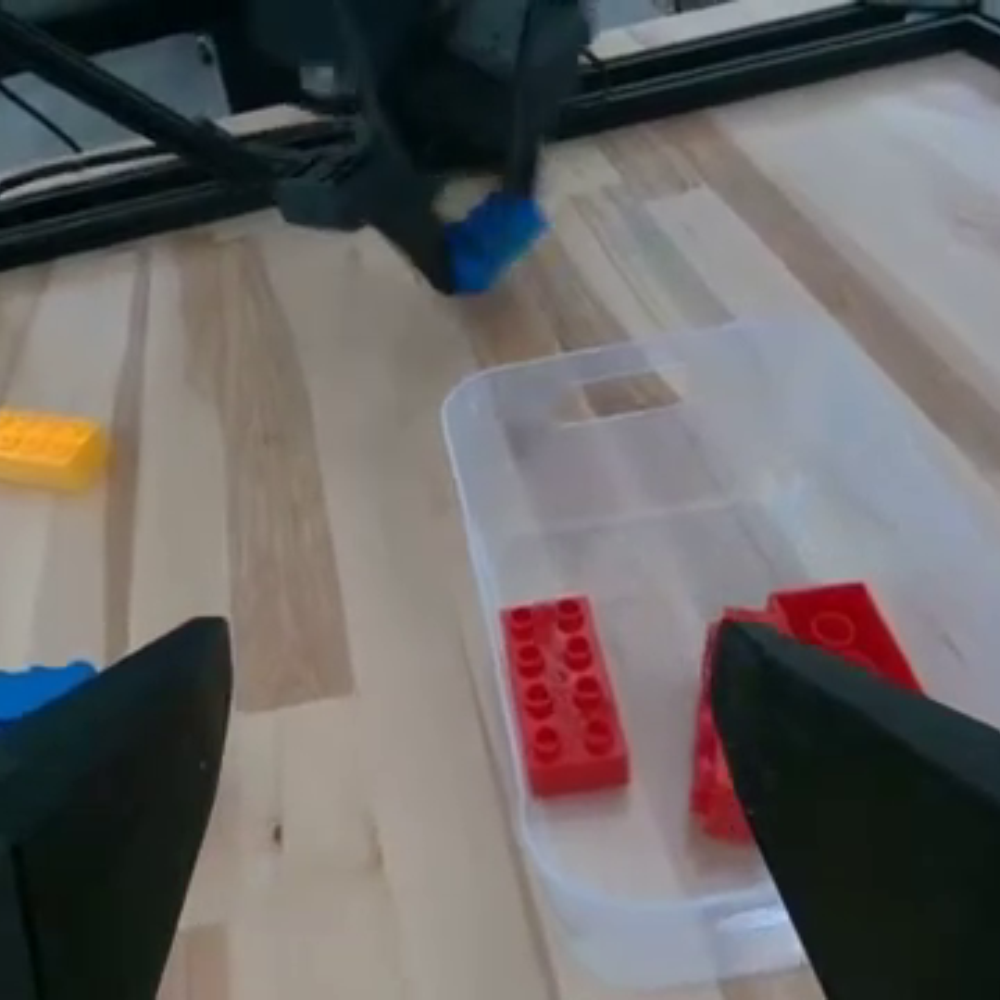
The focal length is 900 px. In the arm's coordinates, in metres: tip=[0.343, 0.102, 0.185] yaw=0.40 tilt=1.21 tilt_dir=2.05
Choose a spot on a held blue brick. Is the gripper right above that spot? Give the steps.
Held blue brick: at (493, 237)
Spot straight below the gripper: below the image
Error right in the image ≈ 0.016 m
Error up in the image ≈ 0.369 m
Image right, in the arm's axes = (cos(yaw), sin(yaw)) = (cos(0.40), sin(0.40)) = (0.921, 0.389)
Image up, in the arm's axes = (-sin(yaw), cos(yaw)) = (-0.389, 0.921)
Move = error right × image right + error up × image up = 0.016 × (0.921, 0.389) + 0.369 × (-0.389, 0.921) = (-0.129, 0.346) m
Target = tip + move = (0.343, 0.102) + (-0.129, 0.346) = (0.214, 0.448) m
Length of the move = √((-0.129)² + 0.346²) = 0.369 m
Lined up (within 0.02 m)? 0.369 ≥ 0.02, so no
